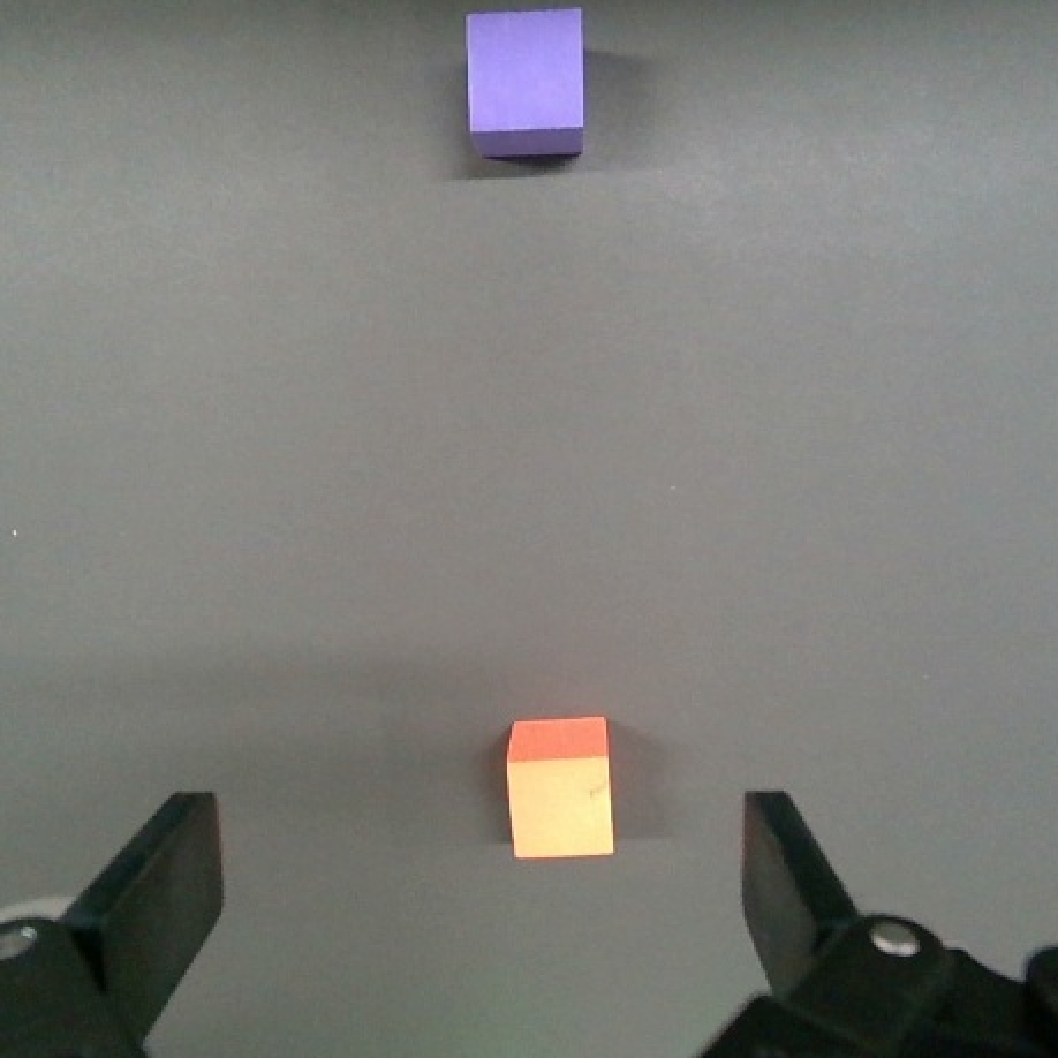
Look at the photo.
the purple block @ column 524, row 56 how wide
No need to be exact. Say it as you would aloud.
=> Six centimetres.
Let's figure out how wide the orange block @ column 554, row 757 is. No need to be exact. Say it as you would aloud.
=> Six centimetres.
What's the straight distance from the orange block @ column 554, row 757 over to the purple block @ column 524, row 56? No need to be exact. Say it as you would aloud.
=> Thirty-nine centimetres.
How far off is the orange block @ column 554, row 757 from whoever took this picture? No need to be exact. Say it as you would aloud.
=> Fifty-three centimetres.
